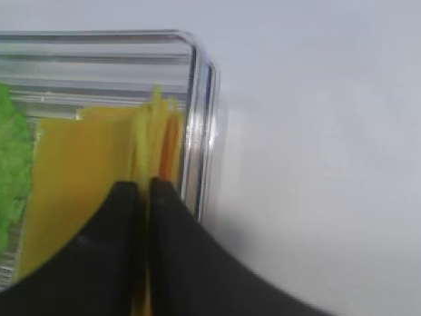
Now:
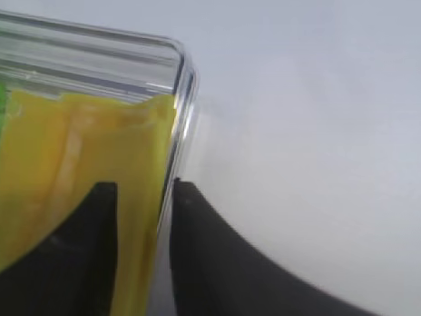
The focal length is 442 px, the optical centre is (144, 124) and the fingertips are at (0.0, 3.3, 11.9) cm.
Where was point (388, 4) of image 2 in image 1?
out of view
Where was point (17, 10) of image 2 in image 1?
[22, 29]
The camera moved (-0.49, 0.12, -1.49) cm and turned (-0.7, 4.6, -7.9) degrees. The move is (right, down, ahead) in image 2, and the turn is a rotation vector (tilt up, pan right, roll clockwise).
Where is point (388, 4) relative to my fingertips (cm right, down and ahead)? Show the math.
Same point in image 1: out of view, so can't triangulate
Depth by eye ~ 21.6 cm
Right of the camera = (x - centre x) * depth / focal length = (388 - 144) * 21.6 / 442 = 11.9 cm
Down from the camera = (y - centre y) * depth / focal length = (4 - 124) * 21.6 / 442 = -5.9 cm
From the fingertips = (right, down, depth) - fingertips = (11.9, -5.9, 21.6) - (0.0, 3.3, 11.9) = (11.9, -9.2, 9.7) cm
If I closed now, would that point be between the fingertips? no
